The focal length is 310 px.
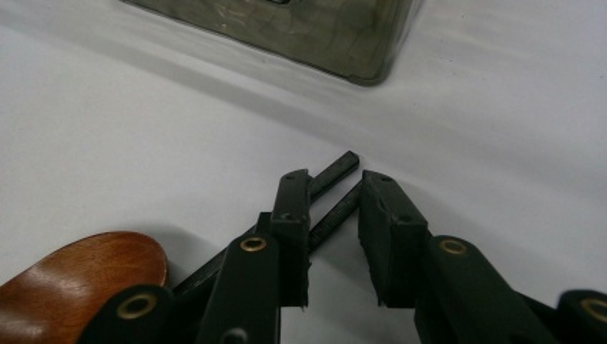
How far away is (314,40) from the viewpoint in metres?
0.119

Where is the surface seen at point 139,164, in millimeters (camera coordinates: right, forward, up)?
(-67, 127, 3)

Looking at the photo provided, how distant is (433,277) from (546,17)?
0.474ft

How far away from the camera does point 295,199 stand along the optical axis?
0.261ft

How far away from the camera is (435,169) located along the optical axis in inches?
4.63

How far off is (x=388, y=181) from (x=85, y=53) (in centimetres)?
15.6

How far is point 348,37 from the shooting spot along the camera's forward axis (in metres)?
0.111

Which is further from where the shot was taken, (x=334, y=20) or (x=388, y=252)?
(x=334, y=20)

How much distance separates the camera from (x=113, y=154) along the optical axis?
0.130 metres

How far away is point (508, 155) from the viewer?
4.64 inches

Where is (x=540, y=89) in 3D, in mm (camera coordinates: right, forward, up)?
(98, 127, 34)

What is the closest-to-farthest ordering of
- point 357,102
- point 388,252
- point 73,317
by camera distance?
point 388,252 → point 73,317 → point 357,102

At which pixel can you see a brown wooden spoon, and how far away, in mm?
(79,283), 103 mm

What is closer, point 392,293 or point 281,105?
point 392,293

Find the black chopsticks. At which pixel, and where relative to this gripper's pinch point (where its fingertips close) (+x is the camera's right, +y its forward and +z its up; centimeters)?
(334,175), offset (0.3, 0.5, 0.5)

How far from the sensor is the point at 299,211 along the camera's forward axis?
0.243 ft

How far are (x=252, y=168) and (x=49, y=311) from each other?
8.2cm

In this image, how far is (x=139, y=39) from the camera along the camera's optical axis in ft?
0.494

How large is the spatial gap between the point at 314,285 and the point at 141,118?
101 mm
